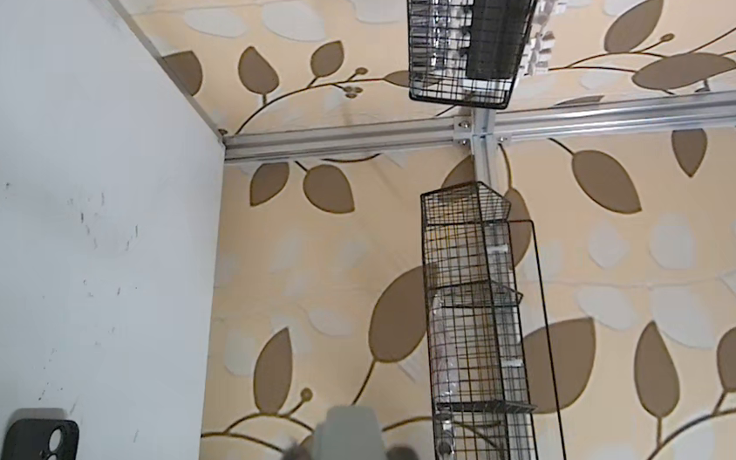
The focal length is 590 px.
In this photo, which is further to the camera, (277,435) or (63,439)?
(277,435)

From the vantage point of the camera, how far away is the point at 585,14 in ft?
2.24

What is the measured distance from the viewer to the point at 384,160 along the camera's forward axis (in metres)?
0.94

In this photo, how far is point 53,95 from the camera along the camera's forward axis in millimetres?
495

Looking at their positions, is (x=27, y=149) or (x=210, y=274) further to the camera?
(x=210, y=274)

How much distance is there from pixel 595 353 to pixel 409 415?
26.0 cm

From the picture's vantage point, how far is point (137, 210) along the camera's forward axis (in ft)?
2.07

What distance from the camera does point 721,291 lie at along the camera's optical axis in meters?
0.82

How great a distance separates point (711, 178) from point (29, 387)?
34.67 inches

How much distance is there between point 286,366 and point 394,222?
0.25 m

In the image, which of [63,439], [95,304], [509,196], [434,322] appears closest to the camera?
[63,439]

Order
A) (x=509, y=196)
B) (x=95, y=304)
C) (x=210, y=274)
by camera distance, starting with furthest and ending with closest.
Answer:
(x=509, y=196), (x=210, y=274), (x=95, y=304)

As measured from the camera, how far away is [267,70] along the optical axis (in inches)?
30.54

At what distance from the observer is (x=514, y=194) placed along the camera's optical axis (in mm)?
887

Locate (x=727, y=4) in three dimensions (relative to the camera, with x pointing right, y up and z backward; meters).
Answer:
(0.426, 0.252, -0.677)

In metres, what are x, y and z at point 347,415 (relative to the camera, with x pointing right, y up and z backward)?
(-0.003, -0.027, -0.096)

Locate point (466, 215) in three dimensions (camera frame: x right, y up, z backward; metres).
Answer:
(0.139, 0.024, -0.837)

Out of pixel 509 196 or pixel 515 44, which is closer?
pixel 515 44

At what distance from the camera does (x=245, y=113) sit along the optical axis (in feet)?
2.88

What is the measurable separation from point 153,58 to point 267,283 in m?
0.37

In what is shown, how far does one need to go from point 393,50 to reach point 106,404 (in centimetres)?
49.8

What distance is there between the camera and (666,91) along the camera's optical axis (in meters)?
0.85

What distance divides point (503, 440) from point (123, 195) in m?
0.51
